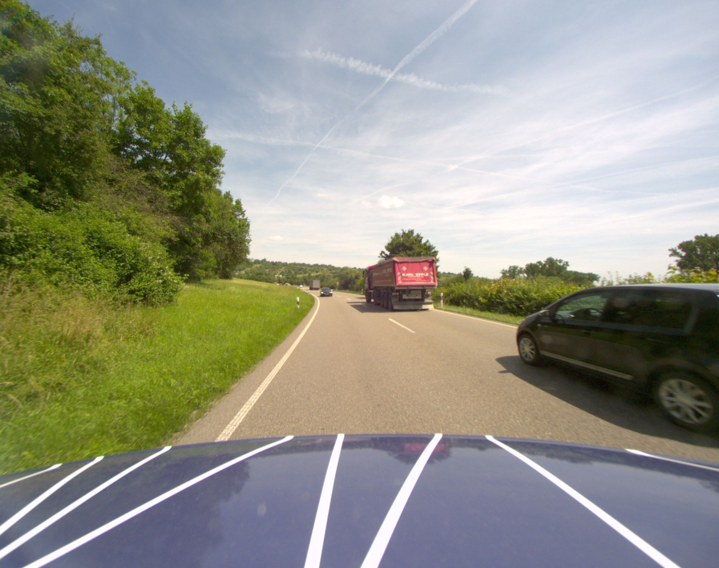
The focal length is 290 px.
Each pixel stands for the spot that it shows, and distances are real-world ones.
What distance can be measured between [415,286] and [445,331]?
4.78 meters

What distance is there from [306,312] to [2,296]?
13.3 meters

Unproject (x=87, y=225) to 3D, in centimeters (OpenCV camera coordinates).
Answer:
(-918, -196, 921)

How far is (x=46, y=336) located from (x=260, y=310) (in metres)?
11.6

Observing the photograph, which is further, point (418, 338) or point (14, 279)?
point (418, 338)

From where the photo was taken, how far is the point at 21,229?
5.46 metres

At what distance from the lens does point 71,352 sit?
15.0ft

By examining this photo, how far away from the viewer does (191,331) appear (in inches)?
344

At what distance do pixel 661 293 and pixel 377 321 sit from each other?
9.08m

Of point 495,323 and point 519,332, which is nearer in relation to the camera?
point 519,332

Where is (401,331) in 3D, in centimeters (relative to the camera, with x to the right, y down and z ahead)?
(151, 171, 1049)

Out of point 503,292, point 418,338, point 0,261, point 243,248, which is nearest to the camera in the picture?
point 0,261

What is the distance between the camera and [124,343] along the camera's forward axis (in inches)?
252

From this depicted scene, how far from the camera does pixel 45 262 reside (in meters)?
5.73

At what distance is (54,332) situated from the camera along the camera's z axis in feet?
14.8

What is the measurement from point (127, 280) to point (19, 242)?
399 cm

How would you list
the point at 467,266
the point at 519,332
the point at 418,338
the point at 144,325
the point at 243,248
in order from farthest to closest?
the point at 467,266 → the point at 243,248 → the point at 519,332 → the point at 418,338 → the point at 144,325

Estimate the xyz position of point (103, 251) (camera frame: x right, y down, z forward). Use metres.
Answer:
(-7.43, -0.95, 7.96)

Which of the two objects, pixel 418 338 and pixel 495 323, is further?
pixel 495 323

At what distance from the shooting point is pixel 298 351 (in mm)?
7503

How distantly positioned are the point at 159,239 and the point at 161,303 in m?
3.19

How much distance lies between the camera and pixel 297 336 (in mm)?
9840

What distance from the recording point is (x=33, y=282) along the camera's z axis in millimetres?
5455
